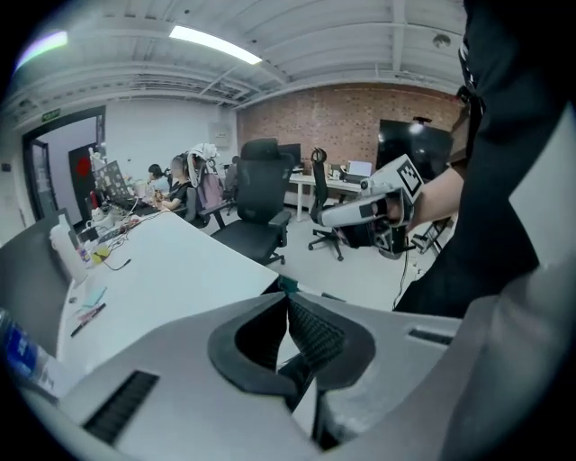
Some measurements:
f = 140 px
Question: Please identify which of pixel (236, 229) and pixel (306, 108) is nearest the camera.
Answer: pixel (236, 229)

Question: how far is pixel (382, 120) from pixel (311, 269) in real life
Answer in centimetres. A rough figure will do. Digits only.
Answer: 219

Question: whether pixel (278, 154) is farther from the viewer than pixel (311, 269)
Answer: nope

